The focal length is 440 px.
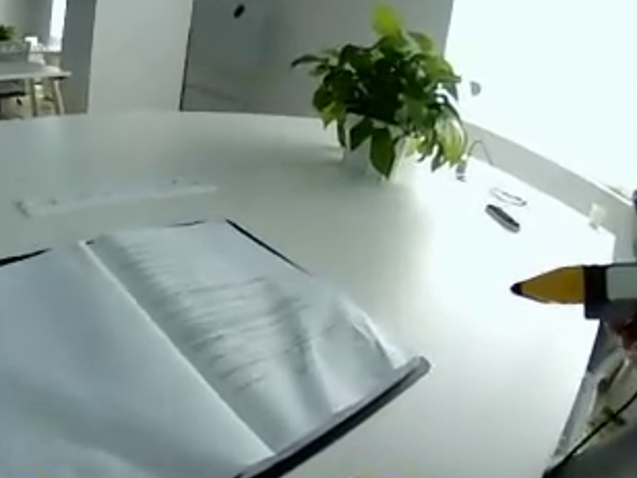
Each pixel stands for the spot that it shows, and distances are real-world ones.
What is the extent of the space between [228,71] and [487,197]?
2787mm

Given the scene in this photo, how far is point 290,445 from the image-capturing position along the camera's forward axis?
0.823ft

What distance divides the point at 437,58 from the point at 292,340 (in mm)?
795

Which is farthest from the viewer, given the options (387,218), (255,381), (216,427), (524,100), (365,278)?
(524,100)

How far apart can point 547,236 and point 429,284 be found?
0.677 m

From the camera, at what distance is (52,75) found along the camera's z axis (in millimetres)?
2021

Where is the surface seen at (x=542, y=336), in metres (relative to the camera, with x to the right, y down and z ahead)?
(0.308, 0.114, 0.519)

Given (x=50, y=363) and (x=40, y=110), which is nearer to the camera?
(x=50, y=363)

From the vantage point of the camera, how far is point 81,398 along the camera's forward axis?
0.233 metres

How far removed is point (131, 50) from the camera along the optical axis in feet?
8.345

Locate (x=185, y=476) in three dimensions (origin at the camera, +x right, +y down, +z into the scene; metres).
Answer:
(-0.069, 0.133, 0.209)

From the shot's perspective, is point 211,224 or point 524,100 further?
point 524,100

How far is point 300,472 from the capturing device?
24.5 centimetres

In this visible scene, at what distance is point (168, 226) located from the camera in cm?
50.0

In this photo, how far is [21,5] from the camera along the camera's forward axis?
16.158 feet

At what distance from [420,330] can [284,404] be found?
0.691 ft

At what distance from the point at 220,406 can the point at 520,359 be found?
1.156ft

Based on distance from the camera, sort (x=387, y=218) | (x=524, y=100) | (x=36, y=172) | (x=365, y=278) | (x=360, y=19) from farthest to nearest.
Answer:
(x=360, y=19), (x=524, y=100), (x=387, y=218), (x=36, y=172), (x=365, y=278)

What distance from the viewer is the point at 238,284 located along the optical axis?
40.5 cm

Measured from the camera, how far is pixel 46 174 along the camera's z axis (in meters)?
0.571

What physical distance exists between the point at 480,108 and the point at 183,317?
248.1cm

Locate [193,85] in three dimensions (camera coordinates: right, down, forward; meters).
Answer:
(-1.072, -1.432, 3.733)
